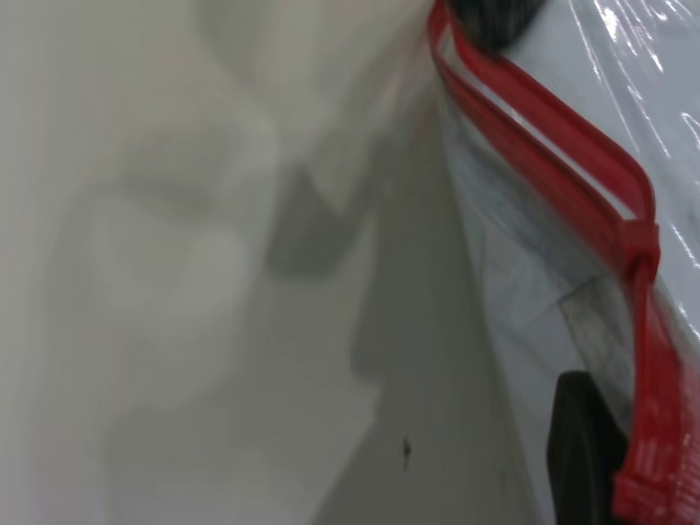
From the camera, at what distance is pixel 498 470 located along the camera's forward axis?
0.206 m

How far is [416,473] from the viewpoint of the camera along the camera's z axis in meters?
0.198

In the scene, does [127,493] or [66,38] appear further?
[66,38]

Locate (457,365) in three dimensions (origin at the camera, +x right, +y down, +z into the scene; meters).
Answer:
(0.033, 0.031, 0.217)

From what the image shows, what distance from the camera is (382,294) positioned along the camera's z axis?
0.220m

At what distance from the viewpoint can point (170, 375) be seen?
0.189 metres

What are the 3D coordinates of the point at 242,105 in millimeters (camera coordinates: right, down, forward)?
(-40, -58, 234)

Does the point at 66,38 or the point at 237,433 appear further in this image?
the point at 66,38

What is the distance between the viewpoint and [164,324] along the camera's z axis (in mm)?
194

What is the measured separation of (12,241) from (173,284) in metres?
0.045

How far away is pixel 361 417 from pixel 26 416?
0.090 meters

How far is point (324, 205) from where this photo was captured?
0.228m

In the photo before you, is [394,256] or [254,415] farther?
[394,256]

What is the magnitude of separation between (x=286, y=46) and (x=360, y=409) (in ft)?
0.452

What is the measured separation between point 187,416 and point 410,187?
112mm

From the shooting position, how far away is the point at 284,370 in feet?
0.653

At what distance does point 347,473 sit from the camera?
0.192 m

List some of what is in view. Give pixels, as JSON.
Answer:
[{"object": "red strip", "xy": [546, 143]}]
